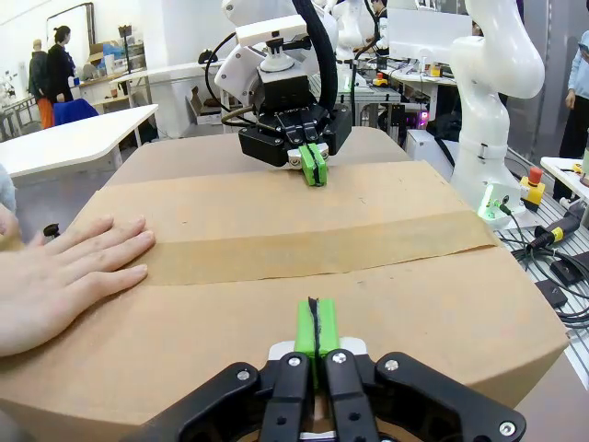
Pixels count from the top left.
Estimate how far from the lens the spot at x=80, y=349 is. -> 0.144 meters
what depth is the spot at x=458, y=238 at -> 0.223 meters
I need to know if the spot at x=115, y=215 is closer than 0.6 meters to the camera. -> Yes
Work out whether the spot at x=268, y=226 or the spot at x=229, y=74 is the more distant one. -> The spot at x=229, y=74
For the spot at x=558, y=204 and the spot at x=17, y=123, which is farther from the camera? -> The spot at x=17, y=123
